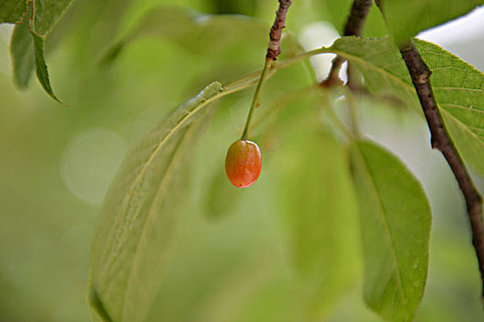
Prompt: Between the ripe cherry near (242,163) and the surface at (420,274), how far is it?
Response: 2.1 in

Prompt: When you look at this picture and think about how far things are from the camera, which would you say is nearer, the surface at (385,184) or the fruit stem near (256,97)?
Response: the fruit stem near (256,97)

Prompt: What's the z-distance of the ripe cherry from the camera?
Response: 6.9 in

Prompt: For the surface at (402,191) and the surface at (420,274), which is farther from the camera?
Response: the surface at (402,191)

